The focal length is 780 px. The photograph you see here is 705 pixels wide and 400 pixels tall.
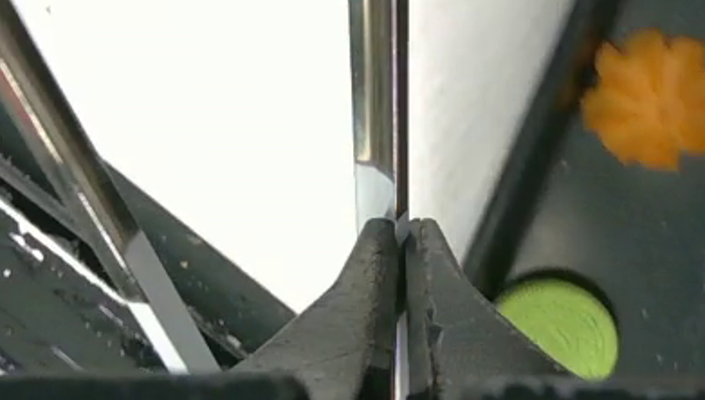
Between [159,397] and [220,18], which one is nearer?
[159,397]

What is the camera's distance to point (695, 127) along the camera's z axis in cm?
22.9

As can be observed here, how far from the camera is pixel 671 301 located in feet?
0.834

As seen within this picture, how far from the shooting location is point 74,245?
306 millimetres

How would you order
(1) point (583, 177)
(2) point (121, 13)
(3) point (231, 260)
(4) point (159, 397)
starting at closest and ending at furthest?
(4) point (159, 397), (1) point (583, 177), (2) point (121, 13), (3) point (231, 260)

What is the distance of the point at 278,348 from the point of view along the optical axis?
0.089 m

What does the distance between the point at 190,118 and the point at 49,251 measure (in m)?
0.082

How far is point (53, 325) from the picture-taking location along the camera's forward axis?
0.317 meters

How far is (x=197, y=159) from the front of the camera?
281 millimetres

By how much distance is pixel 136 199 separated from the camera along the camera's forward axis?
293 millimetres

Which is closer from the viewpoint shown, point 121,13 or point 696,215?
point 696,215

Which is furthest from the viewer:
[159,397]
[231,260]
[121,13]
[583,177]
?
[231,260]

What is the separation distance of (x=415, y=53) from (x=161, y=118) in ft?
0.309

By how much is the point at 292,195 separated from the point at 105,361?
4.23 inches

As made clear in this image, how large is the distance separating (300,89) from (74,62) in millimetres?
83

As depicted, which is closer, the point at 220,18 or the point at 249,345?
the point at 220,18

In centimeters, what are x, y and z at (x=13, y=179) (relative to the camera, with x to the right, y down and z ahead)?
(-12.8, -0.8, 30.6)

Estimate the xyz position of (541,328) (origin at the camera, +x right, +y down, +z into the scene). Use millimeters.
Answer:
(64, 43, 260)

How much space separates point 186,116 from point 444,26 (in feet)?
0.316

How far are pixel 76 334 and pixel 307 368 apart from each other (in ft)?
0.850

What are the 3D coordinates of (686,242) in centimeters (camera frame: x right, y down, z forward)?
(10.8, 1.4, 24.6)

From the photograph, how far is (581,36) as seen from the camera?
220 millimetres

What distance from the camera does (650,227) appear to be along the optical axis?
0.248 m
